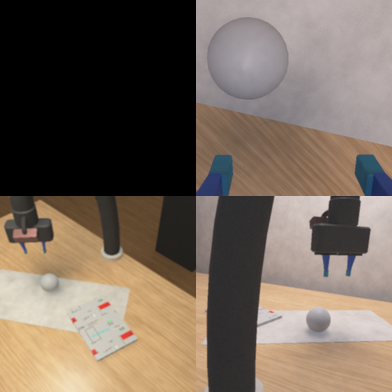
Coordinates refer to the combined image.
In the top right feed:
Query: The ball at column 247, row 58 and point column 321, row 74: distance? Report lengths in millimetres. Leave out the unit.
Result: 96
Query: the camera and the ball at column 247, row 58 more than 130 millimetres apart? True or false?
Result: true
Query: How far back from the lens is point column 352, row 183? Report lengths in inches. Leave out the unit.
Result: 12.7
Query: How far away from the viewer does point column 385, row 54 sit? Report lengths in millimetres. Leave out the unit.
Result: 276
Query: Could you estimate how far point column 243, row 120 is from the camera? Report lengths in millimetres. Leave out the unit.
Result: 290
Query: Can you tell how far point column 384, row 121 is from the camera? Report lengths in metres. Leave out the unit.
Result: 0.299
